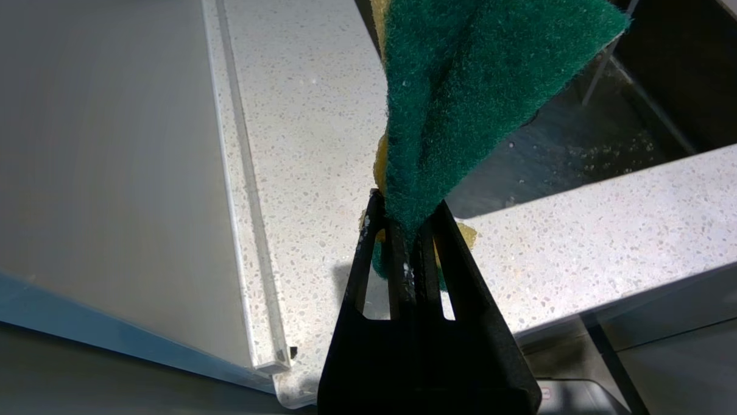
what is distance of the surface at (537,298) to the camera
31.3 cm

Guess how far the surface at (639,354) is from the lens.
90.4 cm

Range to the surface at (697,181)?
36.7 cm

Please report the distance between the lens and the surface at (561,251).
33.3 cm

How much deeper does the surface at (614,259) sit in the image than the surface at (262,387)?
5.3 cm

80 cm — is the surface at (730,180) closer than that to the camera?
Yes

